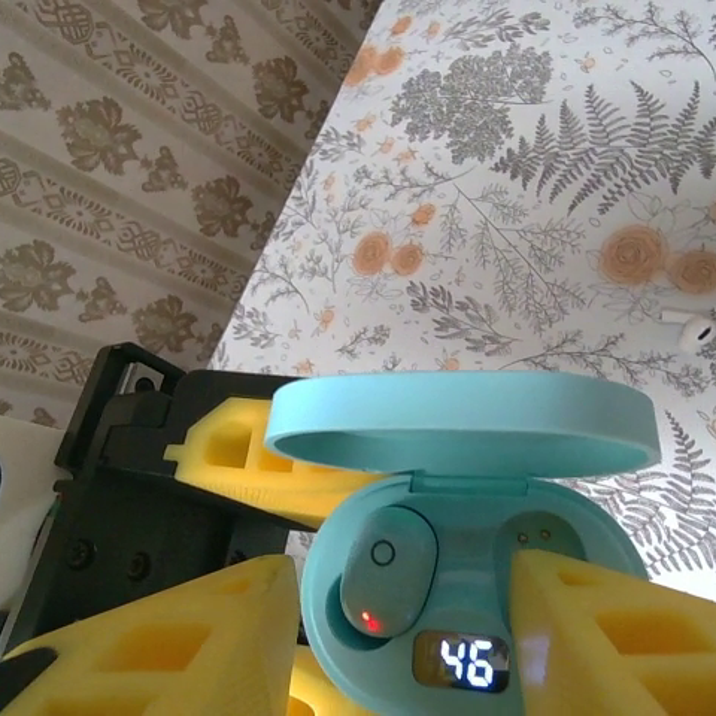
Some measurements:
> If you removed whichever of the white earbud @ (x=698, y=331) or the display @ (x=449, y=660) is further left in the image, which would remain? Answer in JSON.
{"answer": "the white earbud"}
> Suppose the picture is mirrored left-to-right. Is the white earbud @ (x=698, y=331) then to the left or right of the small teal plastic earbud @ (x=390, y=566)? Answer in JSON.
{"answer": "left"}
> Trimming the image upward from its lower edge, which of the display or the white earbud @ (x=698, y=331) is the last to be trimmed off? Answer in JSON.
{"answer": "the white earbud"}
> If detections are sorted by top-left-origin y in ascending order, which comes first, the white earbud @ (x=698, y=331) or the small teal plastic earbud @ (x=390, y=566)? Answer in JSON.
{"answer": "the white earbud"}
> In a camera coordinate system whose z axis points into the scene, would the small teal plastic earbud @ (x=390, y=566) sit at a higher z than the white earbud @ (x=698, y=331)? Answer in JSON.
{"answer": "no"}
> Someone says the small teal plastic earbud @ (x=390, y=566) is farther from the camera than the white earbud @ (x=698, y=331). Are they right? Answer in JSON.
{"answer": "no"}
